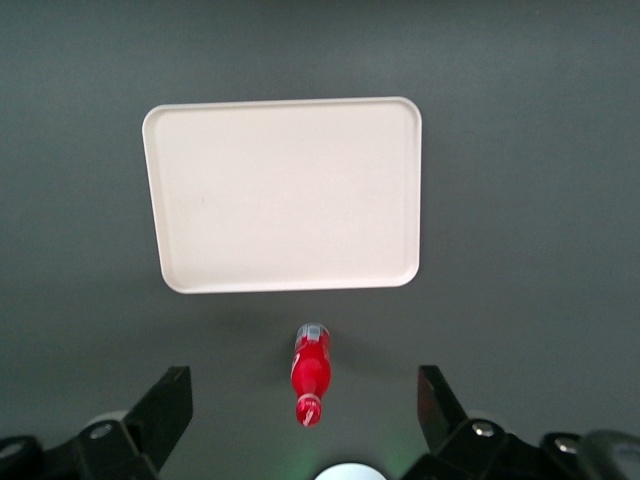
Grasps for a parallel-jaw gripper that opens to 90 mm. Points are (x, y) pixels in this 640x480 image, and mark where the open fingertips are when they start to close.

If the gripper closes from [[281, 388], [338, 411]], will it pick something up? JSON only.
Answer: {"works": true}

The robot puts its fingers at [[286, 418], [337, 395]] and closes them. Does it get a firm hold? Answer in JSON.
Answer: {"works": true}

